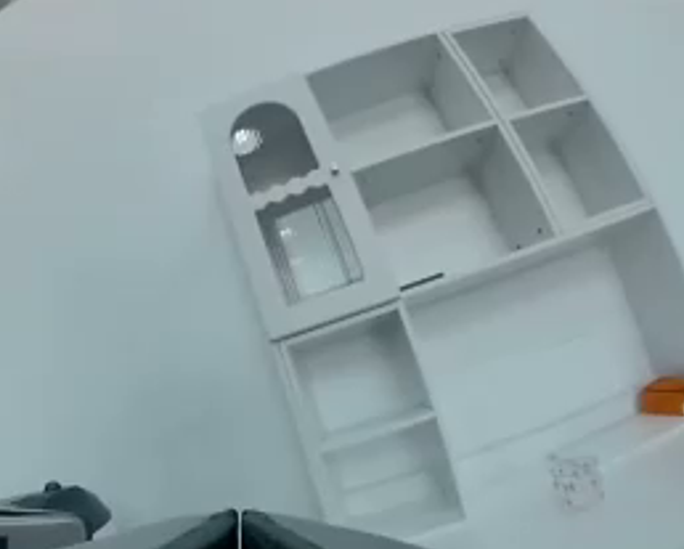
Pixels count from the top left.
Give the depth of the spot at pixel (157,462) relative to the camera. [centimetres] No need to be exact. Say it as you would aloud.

One hundred one centimetres

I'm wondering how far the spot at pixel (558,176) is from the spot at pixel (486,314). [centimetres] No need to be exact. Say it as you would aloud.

Forty-eight centimetres

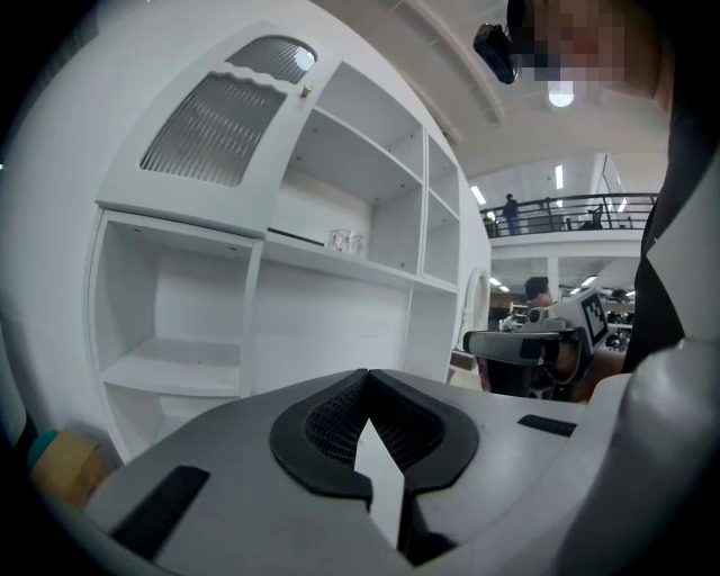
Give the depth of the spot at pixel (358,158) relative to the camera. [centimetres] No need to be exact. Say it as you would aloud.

Forty-one centimetres

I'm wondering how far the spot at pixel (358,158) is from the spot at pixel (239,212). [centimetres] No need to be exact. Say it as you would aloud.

Thirty-seven centimetres

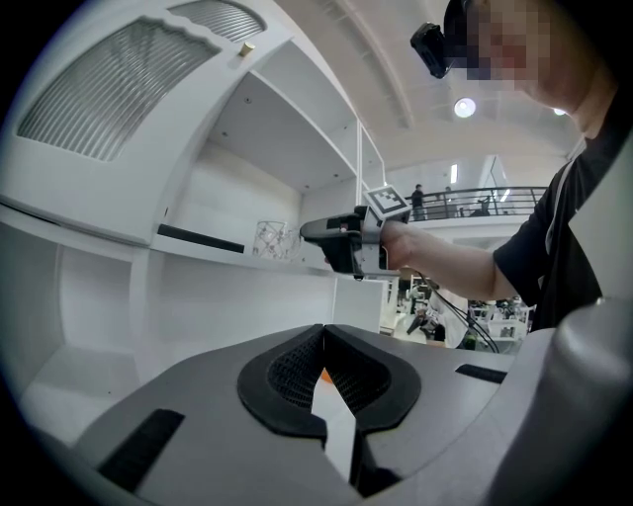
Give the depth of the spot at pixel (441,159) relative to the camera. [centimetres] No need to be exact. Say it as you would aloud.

Three hundred eighteen centimetres

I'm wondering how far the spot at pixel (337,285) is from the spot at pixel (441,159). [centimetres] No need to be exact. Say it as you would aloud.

Five hundred five centimetres

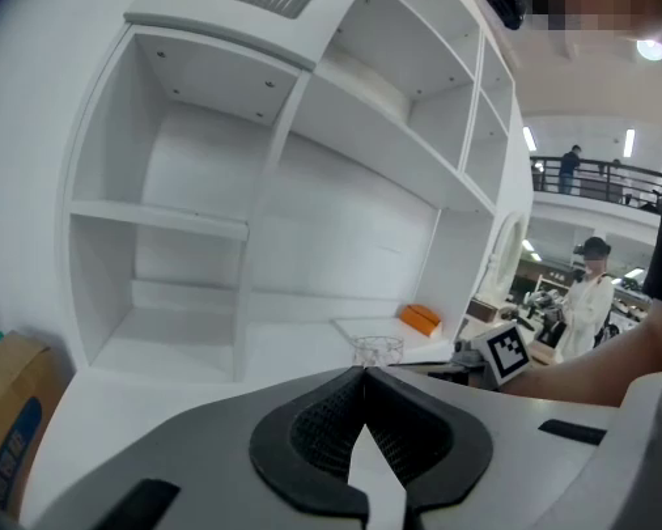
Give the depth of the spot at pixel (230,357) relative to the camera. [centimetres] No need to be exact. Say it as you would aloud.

Thirty-four centimetres

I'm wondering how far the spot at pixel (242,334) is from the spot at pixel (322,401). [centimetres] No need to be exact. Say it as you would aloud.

Twenty-seven centimetres

